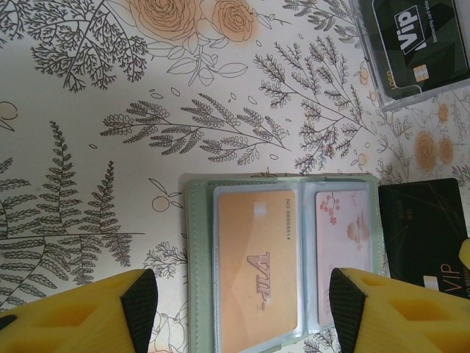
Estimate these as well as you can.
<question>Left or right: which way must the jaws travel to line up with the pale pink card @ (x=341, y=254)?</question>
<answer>right</answer>
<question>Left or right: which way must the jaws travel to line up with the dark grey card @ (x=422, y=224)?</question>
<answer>right</answer>
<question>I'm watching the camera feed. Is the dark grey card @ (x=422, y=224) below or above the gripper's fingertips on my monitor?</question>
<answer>above</answer>
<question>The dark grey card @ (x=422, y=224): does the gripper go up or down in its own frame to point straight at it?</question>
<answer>down</answer>
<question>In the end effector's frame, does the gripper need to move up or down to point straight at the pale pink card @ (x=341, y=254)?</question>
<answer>down</answer>
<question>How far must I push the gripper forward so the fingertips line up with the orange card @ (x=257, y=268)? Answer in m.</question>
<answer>~0.054 meters</answer>
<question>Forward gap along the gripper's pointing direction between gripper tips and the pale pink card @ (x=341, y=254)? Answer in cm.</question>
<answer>~8.4 centimeters</answer>
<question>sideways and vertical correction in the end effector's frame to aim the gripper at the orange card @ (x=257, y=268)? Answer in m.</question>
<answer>0.009 meters right and 0.045 meters down</answer>
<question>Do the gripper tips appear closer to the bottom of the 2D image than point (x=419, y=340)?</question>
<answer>no</answer>
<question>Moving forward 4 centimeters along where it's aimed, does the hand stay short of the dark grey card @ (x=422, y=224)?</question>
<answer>yes</answer>
